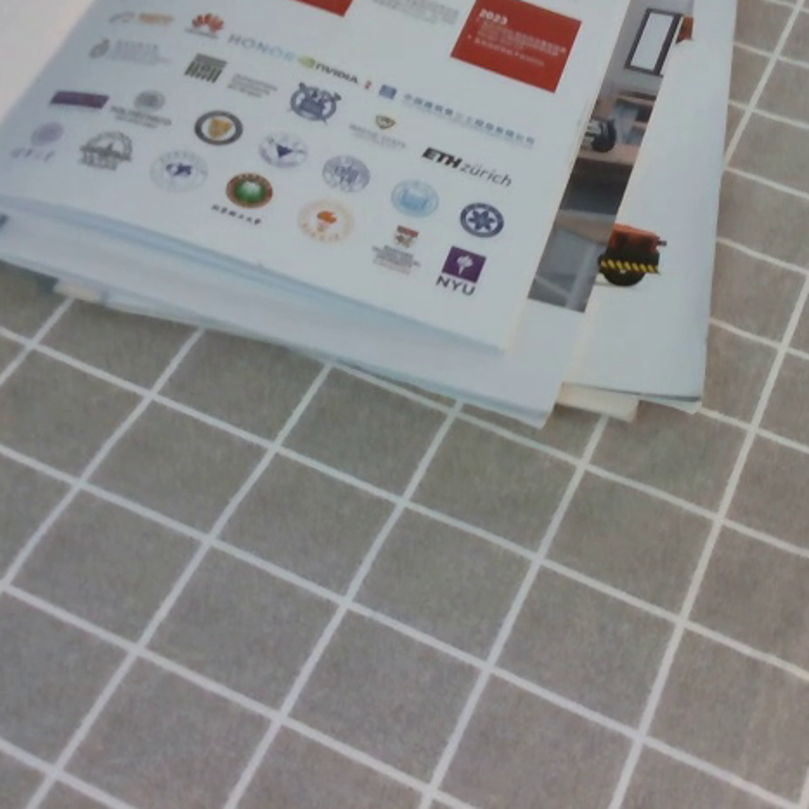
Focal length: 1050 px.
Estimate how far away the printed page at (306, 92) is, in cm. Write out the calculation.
True span ≈ 20.4 cm
Opposite edges: (76, 28), (570, 166)
Span in the image = √((570 - 76)² + (166 - 28)²) = 513 px
Depth = focal length × true span / span in the image = 1050 × 20.4 / 513 = 41.8 cm
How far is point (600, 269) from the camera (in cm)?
38.7
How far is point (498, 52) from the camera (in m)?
0.43
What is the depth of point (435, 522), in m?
0.34
